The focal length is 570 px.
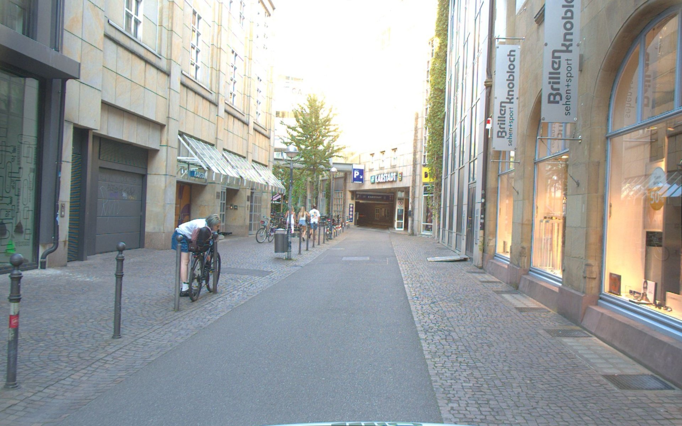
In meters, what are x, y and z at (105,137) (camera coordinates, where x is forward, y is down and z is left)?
(15.71, -1.87, 6.60)

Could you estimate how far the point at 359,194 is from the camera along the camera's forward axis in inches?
2111

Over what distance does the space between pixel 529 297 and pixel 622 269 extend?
8.72 feet

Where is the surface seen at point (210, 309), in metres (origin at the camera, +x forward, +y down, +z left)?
(8.74, 1.45, 2.07)

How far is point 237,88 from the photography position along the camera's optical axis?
27502 mm

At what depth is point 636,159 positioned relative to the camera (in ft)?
25.6

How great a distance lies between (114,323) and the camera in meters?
7.19

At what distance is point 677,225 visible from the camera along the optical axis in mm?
6598

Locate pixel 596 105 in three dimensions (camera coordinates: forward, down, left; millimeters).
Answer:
(7836, -1351, -3412)

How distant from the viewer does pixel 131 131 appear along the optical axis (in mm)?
16507

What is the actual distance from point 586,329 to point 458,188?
49.3 ft

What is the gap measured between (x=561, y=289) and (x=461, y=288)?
2690mm

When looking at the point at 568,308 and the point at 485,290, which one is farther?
the point at 485,290

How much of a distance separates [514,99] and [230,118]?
16.2 m

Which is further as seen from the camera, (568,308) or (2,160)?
(2,160)

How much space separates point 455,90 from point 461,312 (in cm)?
1802

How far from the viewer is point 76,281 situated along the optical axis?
10.4 meters

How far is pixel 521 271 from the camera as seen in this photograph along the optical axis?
1167 cm

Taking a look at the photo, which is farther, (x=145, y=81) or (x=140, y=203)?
(x=140, y=203)

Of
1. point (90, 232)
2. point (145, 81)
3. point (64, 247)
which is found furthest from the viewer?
point (145, 81)

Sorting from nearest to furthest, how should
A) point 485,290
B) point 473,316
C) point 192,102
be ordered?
point 473,316
point 485,290
point 192,102

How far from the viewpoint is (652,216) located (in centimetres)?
755

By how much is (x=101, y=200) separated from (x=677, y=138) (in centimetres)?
1423
